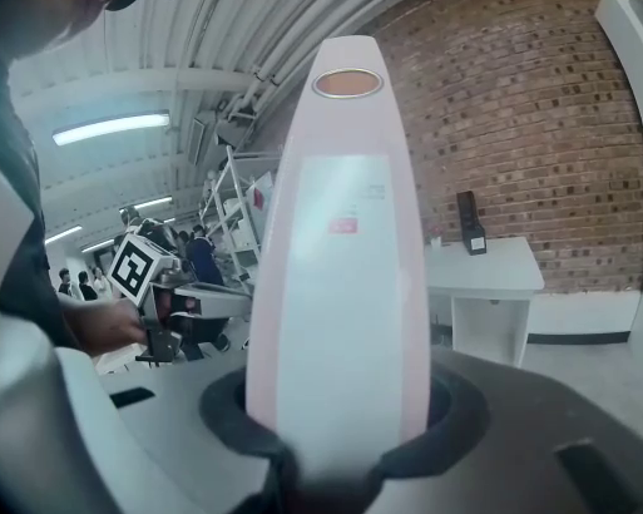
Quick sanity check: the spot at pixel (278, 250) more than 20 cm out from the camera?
no
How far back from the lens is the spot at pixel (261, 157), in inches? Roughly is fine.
72
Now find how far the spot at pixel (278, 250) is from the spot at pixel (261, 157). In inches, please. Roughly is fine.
84
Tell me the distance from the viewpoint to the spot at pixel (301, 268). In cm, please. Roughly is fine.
8
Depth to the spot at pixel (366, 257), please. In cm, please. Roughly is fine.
7
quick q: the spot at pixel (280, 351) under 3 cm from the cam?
no
